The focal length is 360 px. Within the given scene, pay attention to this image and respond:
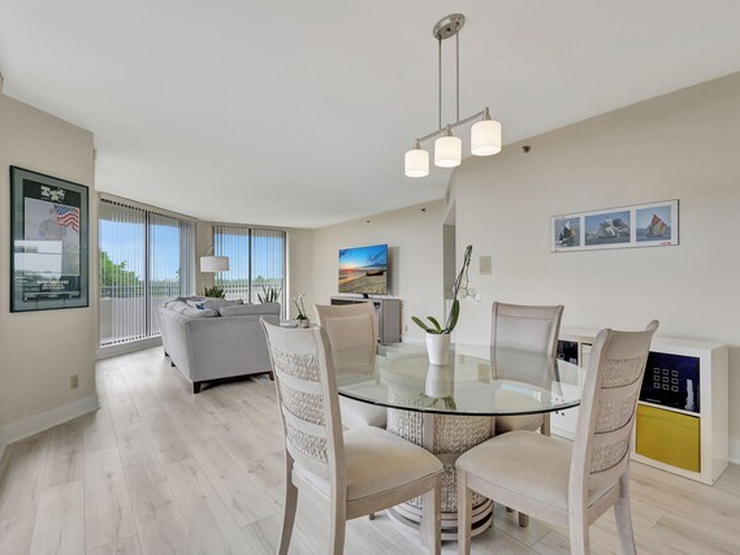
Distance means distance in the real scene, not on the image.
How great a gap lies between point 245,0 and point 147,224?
18.9ft

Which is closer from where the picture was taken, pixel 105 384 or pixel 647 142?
pixel 647 142

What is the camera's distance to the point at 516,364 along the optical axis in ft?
6.54

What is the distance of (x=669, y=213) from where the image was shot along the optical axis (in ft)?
8.22

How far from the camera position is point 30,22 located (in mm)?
1862

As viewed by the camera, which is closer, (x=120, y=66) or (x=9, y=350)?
(x=120, y=66)

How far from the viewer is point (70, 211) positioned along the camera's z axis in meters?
3.10

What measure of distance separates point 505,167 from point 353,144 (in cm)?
149

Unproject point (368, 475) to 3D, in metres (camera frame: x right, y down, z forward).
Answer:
(0.00, 0.69, 1.26)

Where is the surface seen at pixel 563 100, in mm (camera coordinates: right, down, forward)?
(1390, -1264, 2579)

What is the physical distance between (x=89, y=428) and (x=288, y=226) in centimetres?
656

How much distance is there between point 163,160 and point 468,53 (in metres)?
3.32

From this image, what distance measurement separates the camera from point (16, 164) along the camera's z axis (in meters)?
2.70

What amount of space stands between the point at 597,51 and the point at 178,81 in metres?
2.51

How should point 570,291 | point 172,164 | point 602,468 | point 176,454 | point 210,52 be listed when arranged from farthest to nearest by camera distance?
point 172,164, point 570,291, point 176,454, point 210,52, point 602,468

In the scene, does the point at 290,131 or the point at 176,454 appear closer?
the point at 176,454

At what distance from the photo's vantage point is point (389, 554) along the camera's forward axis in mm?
1560

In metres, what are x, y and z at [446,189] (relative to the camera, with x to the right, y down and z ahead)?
(1.09, -1.25, 5.13)

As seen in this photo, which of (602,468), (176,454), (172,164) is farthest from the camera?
(172,164)

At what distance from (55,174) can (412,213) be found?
4731 mm

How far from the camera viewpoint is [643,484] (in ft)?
6.78

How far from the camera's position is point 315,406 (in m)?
1.25

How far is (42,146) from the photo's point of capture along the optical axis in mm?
2894
